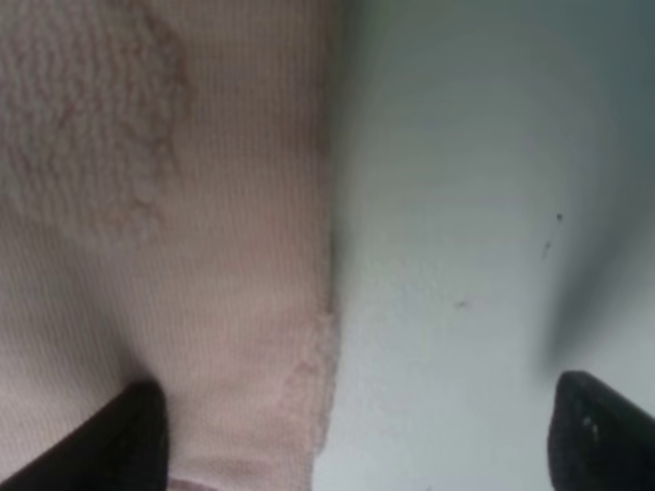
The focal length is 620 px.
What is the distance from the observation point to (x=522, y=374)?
12.9cm

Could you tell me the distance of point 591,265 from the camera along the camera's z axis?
11.8 cm

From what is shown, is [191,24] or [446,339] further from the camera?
[446,339]

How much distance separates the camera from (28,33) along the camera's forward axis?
3.41 inches

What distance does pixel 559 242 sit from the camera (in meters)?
0.115

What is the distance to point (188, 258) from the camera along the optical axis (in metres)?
0.104

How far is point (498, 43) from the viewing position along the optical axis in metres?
0.096

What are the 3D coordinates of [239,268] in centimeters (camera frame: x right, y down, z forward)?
(-1.6, 0.3, 10.5)

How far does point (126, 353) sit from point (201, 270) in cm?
2.2

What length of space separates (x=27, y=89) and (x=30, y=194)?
1.6cm

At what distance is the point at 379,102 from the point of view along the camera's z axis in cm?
9.9

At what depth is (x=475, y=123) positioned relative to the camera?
102 millimetres

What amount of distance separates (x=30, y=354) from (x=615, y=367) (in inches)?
4.47

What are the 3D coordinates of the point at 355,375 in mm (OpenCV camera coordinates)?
(4, 25, 125)

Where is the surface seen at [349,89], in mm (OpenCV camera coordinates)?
(2, -25, 97)

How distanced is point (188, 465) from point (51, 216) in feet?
0.197

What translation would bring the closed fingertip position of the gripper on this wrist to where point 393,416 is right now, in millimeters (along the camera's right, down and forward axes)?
(9, 5, 7)

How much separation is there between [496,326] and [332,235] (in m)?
0.039

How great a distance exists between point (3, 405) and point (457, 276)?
8.7 centimetres

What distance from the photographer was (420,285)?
0.380 feet

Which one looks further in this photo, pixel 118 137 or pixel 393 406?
pixel 393 406

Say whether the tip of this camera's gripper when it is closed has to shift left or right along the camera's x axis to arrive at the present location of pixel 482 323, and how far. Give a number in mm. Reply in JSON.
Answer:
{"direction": "right", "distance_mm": 26}

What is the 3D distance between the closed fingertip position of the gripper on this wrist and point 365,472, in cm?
2.4
